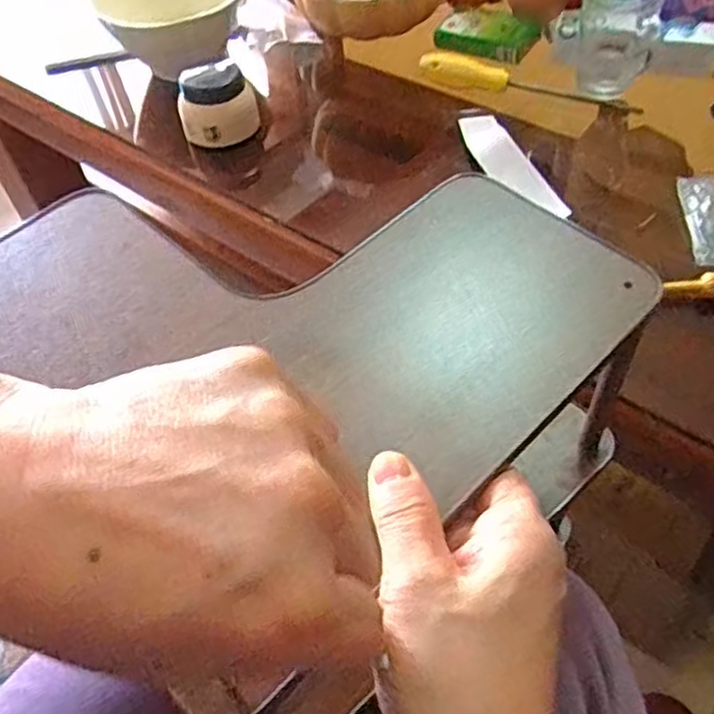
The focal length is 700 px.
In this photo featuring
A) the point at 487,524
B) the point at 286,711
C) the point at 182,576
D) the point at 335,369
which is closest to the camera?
the point at 182,576

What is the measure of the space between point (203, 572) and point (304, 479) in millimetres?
30

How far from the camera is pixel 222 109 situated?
2.509ft

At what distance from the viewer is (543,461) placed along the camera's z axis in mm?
425

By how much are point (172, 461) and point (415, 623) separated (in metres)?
0.10

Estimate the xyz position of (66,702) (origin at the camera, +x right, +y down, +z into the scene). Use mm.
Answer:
(-158, 188, 380)

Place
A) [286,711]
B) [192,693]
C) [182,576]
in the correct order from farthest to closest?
[286,711], [192,693], [182,576]

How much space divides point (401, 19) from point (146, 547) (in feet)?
2.92

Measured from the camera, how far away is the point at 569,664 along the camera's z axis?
0.37 m

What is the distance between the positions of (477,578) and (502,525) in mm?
29

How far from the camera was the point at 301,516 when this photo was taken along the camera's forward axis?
0.16 metres

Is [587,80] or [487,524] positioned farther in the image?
[587,80]

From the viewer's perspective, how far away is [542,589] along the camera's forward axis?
224 millimetres

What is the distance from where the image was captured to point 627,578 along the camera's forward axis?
74.9cm

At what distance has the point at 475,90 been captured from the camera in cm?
81.4

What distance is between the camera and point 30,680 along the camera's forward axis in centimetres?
39.1

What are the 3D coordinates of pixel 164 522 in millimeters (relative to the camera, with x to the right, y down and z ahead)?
(-42, 36, 154)

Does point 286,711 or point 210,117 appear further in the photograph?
point 210,117

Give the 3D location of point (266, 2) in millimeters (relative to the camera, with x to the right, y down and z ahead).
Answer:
(-125, -489, 964)

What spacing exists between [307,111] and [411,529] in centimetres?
86.3

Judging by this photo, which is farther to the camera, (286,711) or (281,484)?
(286,711)

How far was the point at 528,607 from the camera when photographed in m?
0.22

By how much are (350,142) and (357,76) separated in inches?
3.54
